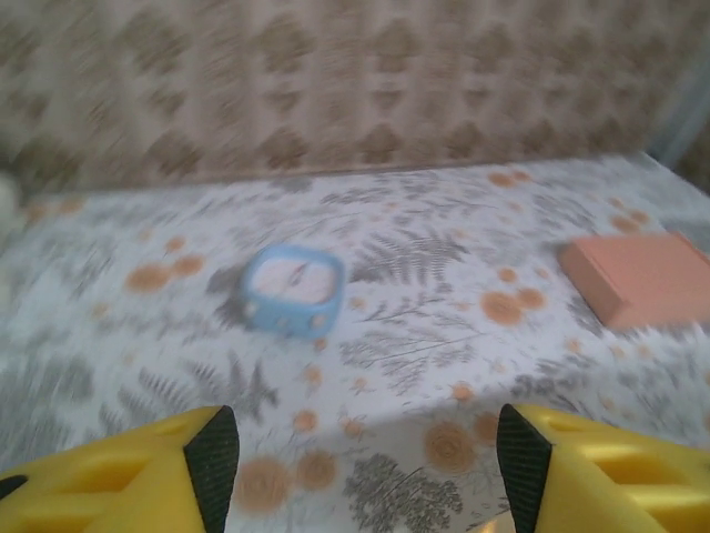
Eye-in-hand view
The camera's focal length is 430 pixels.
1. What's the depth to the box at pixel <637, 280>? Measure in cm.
Depth: 45.4 cm.
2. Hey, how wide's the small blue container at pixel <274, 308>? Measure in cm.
I'd say 9.1 cm.
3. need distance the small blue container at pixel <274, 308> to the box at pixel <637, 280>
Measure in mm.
377 mm
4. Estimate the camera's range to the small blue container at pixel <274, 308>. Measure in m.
About 0.366 m from the camera.
